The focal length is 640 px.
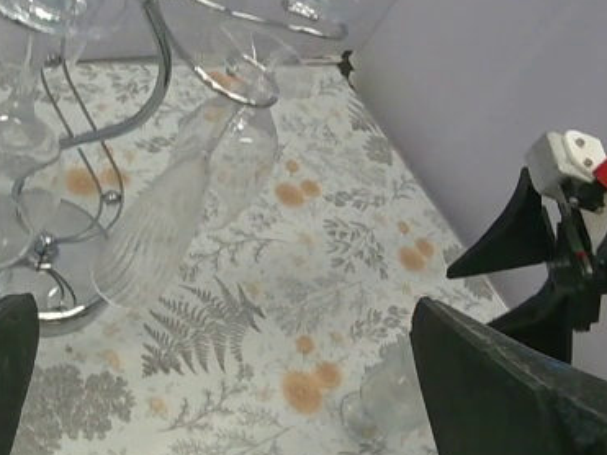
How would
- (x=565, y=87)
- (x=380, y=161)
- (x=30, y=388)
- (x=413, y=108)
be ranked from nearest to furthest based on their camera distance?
(x=30, y=388)
(x=565, y=87)
(x=380, y=161)
(x=413, y=108)

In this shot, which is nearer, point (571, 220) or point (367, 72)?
point (571, 220)

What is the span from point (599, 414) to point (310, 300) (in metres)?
0.640

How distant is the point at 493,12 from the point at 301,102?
0.935ft

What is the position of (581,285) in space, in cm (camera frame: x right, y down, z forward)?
(18.1, 3.8, 44.1)

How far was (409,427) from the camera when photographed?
0.625 metres

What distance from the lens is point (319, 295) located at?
2.399 feet

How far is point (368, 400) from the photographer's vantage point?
627 millimetres

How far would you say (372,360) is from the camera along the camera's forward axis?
0.713 m

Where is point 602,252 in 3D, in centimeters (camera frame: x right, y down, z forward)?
(20.2, 1.7, 45.9)

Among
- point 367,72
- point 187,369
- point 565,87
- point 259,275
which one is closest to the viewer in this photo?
point 187,369

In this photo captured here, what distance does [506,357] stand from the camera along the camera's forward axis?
107 millimetres

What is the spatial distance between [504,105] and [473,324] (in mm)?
831

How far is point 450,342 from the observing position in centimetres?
12.8

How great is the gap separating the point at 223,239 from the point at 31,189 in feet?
1.144

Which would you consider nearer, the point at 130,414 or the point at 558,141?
the point at 558,141

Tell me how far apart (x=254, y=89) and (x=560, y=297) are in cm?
26.1

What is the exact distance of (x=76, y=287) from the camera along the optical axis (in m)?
0.580

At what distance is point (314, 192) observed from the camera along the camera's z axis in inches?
32.95

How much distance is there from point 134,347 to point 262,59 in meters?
0.330

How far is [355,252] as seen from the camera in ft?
2.643

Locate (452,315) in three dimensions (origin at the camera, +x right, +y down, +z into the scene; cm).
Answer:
(2.9, 1.7, 13.1)

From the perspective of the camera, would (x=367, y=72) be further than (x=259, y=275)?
Yes
